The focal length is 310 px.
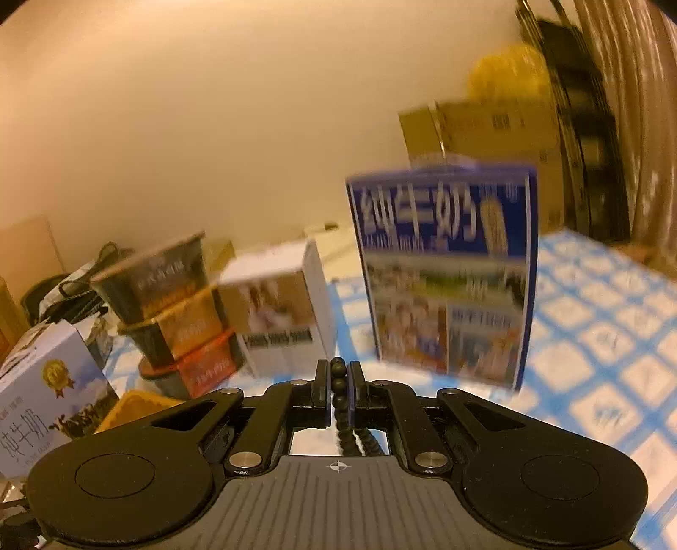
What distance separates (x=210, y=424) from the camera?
0.222 ft

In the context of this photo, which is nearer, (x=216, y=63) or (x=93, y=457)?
(x=93, y=457)

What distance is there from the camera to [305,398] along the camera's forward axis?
0.092 m

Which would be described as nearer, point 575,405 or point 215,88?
point 575,405

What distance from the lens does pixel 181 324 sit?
0.442 m

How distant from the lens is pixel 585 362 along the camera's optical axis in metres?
0.352

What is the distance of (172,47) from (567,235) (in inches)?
62.32

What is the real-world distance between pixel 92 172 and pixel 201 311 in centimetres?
114.2

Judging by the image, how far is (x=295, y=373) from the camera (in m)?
0.488

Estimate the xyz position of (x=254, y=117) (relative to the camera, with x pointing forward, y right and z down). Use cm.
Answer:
(103.8, -31.4, -65.8)

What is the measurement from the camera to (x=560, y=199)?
0.740 m

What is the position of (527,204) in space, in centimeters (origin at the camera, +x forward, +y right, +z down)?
(25.9, 18.3, -8.5)

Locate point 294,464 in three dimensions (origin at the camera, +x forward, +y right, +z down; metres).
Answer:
(0.056, -0.009, 0.034)

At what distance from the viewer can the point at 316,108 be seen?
1.051 meters

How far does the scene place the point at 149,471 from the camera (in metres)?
0.046

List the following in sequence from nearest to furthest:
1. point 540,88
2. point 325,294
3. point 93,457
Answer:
1. point 93,457
2. point 325,294
3. point 540,88

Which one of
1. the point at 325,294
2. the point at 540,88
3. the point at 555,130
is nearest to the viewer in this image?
the point at 325,294

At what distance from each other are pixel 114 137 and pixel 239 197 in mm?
644

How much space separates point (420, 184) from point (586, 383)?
348 mm

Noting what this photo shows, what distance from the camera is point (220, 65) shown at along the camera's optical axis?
3.039 feet

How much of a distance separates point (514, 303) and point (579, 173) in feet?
4.117

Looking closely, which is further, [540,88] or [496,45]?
[496,45]

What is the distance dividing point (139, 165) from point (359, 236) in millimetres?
1137
